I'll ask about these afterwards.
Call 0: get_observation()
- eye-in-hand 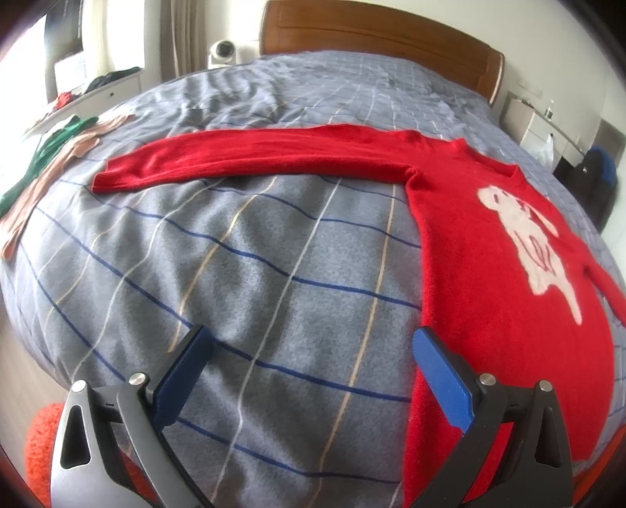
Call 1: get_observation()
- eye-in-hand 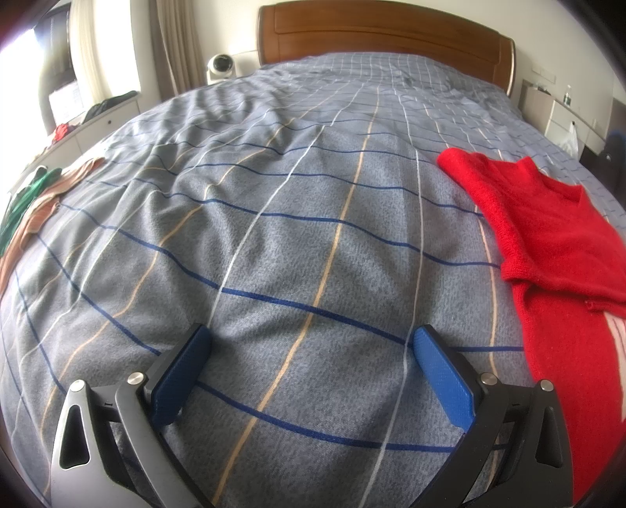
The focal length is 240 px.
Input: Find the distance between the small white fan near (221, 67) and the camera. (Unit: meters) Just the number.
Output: 1.339
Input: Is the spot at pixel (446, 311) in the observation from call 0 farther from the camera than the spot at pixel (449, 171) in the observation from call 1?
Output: No.
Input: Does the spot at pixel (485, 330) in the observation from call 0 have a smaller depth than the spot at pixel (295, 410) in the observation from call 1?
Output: No.
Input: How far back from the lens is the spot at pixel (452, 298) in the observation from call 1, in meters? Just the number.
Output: 0.096
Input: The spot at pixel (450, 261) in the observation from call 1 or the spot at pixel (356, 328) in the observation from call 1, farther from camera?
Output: spot at pixel (450, 261) in the observation from call 1
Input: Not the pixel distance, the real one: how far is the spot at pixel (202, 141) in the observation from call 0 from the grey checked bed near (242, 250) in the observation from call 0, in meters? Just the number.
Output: 0.160
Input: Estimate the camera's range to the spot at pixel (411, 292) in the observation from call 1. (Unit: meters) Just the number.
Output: 0.098
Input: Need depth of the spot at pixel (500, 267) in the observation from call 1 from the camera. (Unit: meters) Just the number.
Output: 0.107
